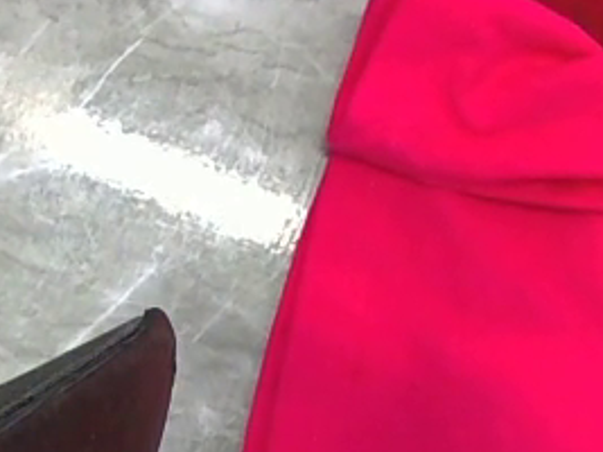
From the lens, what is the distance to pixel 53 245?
0.279 metres

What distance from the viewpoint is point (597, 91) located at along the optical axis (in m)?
0.269

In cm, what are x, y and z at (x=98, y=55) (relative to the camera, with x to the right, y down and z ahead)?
(-6.0, -5.2, 28.4)

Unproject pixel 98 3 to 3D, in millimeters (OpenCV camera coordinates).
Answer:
(-61, -68, 284)

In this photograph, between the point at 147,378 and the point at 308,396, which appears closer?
the point at 147,378

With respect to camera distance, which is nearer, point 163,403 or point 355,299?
point 163,403

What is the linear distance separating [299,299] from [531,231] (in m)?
0.080

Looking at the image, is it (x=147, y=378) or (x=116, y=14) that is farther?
(x=116, y=14)

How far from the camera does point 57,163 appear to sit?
280mm

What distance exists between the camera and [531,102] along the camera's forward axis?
0.269 meters

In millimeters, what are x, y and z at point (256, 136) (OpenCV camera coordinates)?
(-13, -28, 287)

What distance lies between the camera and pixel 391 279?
285 mm

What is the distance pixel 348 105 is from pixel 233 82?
41mm

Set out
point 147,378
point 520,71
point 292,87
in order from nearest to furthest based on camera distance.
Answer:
1. point 147,378
2. point 520,71
3. point 292,87

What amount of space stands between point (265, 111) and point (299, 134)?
1.3 cm

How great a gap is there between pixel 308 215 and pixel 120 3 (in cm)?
8.6

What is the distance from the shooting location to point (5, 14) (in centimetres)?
28.1

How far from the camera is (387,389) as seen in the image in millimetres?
284

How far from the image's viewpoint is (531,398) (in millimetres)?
289

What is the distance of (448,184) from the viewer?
280 mm

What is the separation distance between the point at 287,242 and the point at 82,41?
0.087 m

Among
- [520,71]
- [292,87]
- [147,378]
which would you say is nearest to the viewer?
[147,378]

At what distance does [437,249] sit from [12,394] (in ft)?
0.621
